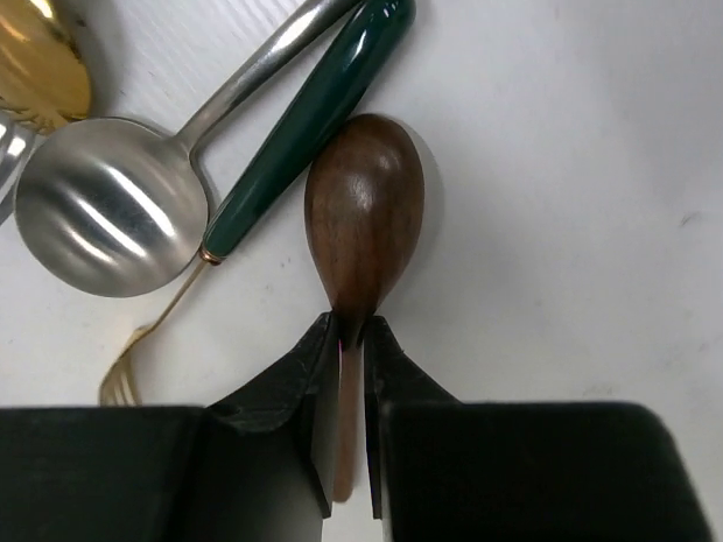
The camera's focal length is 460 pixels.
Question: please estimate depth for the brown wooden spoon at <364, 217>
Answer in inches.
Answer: 4.5 in

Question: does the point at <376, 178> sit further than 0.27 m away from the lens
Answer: no

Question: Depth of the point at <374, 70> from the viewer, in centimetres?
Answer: 10.7 cm

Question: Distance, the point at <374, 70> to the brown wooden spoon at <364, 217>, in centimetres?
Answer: 3.5 cm

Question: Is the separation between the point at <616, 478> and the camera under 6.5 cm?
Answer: yes

